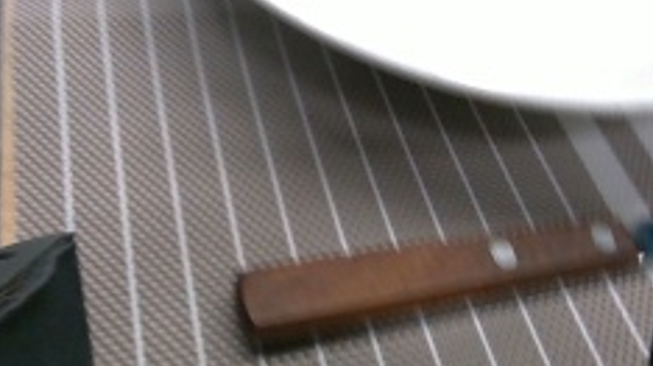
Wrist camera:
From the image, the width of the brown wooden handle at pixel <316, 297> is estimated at 1.4 cm.
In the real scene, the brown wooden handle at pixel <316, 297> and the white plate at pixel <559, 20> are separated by 12.9 cm, point to point.
